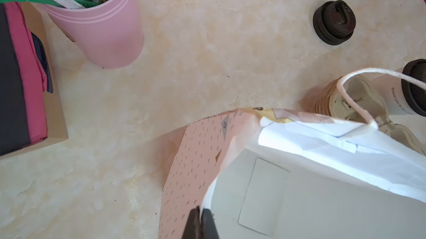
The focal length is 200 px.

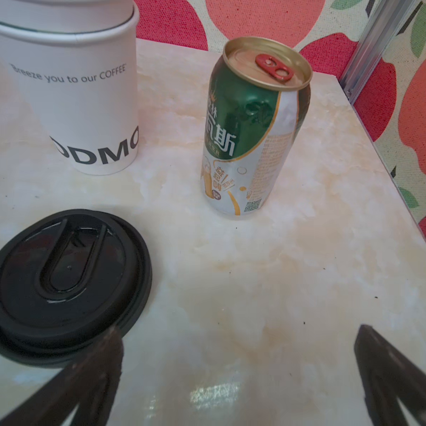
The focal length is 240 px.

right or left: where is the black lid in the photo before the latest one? Right
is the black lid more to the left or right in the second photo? Left
